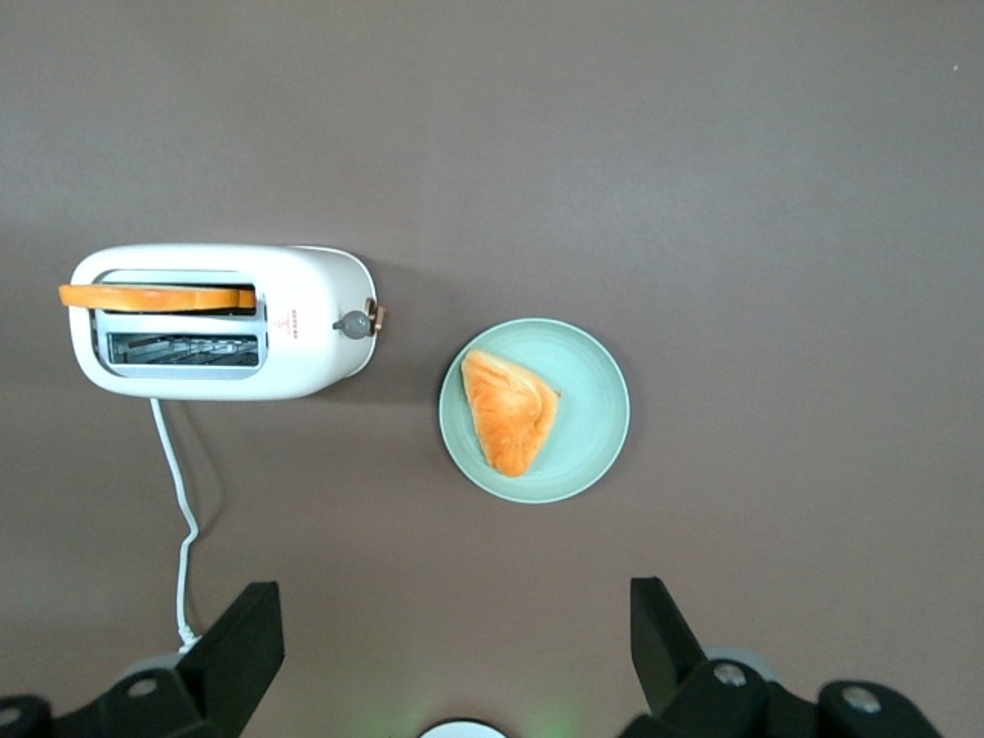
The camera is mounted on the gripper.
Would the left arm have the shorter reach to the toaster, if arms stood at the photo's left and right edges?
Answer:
Yes
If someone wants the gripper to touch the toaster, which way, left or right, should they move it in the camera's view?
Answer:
Left
